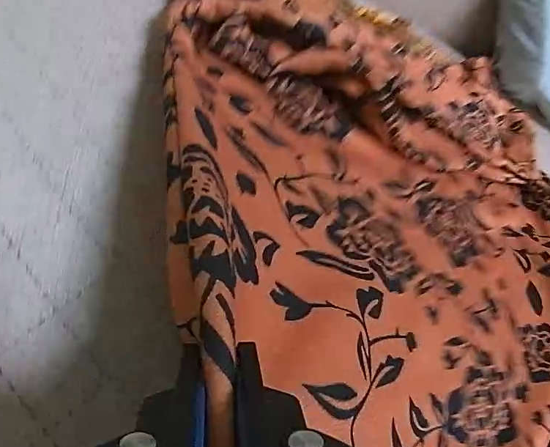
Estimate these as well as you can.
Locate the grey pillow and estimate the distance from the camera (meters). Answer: (535, 30), 0.58 metres
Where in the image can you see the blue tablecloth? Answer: No blue tablecloth in this image
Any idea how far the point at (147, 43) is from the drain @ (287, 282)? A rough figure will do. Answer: Not in frame
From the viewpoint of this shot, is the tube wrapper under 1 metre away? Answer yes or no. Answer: Not in the image
